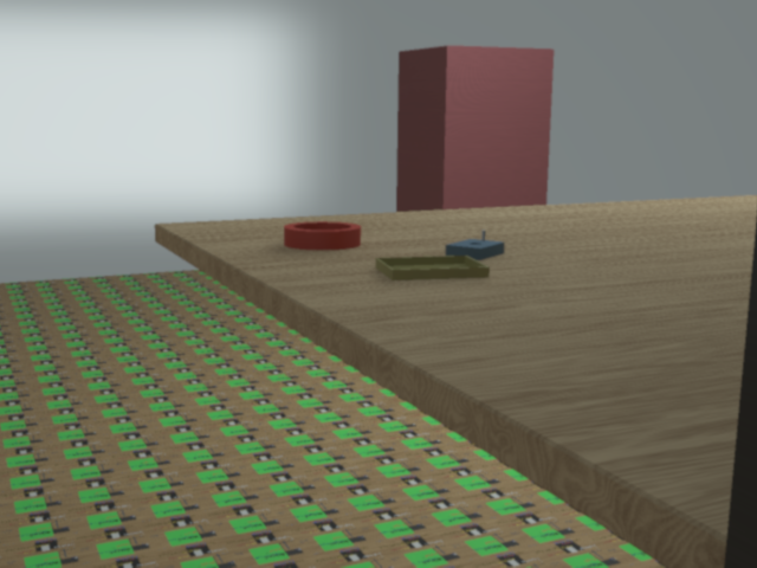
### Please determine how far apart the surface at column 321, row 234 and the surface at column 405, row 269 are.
171 millimetres

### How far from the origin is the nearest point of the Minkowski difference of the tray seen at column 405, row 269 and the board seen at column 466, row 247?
38 millimetres

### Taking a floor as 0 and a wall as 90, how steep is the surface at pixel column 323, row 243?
90 deg

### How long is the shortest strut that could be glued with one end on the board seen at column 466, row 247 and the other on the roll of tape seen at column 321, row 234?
127 millimetres

